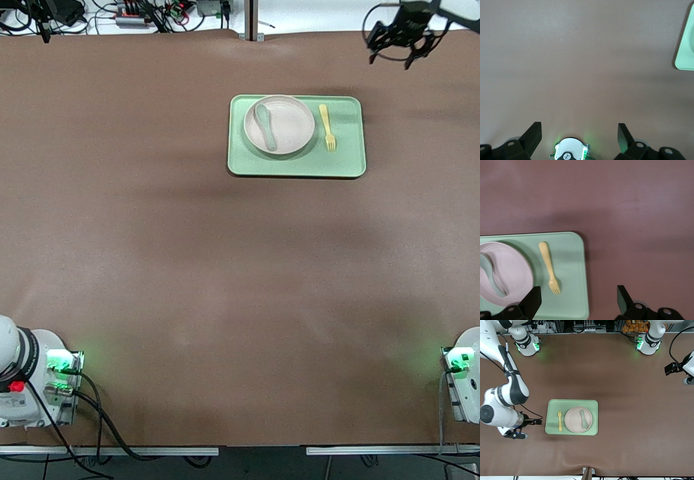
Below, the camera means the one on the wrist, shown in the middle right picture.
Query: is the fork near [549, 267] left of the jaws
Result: yes
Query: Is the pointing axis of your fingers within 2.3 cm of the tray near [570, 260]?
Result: no
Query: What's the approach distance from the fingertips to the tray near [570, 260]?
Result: Along where the gripper points, the separation between its tips and the tray near [570, 260] is 17.7 cm.
